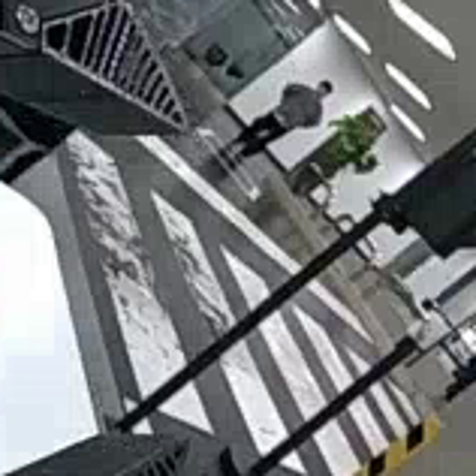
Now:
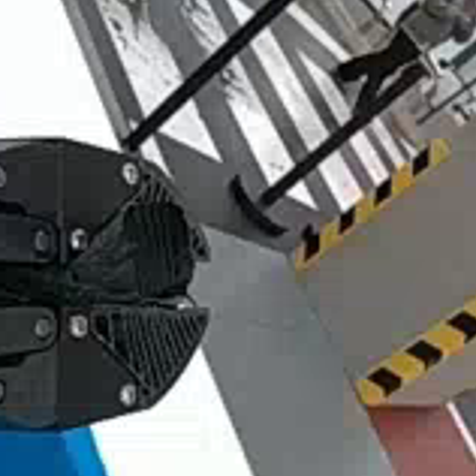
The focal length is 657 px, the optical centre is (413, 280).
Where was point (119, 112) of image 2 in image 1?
[115, 392]
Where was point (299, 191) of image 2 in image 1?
[291, 459]
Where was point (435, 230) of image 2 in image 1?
out of view
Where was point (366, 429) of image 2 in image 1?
out of view
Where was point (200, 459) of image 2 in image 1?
out of view
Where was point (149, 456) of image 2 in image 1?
out of view
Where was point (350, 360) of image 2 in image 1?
out of view
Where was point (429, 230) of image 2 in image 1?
out of view
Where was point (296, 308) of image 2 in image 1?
out of view
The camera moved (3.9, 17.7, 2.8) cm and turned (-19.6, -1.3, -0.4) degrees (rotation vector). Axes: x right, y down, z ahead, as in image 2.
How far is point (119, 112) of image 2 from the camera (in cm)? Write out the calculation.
Same point in image 1: (115, 392)
Lens distortion: small
Corrected for the turn = (115, 392) rotated by (19.6, 1.3, 0.4) degrees = (133, 163)
Shift in y = 163 − 112 = 51 px
Pixels from centre = 163 − 280 = -117 px
Depth = (focal length × move down − pixels from centre × move ahead) / shift = (657 × 17.7 − (-117) × 2.8) / 51 = (11628.9 − (-327.6)) / 51 = 11956.5 / 51 = 234.4 cm
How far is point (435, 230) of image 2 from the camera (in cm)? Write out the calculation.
Same point in image 1: out of view, so can't triangulate
Depth by eye ≈ 246.6 cm
